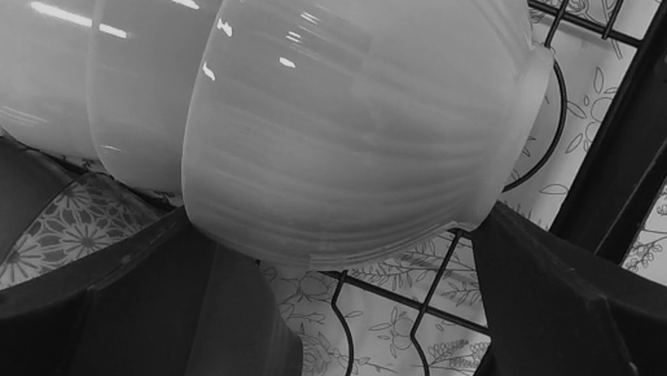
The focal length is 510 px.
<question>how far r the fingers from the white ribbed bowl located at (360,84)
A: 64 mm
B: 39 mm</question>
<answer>A</answer>
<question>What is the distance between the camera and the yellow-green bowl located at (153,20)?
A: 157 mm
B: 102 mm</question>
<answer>B</answer>
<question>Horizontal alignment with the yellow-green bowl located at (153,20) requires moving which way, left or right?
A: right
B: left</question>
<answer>B</answer>
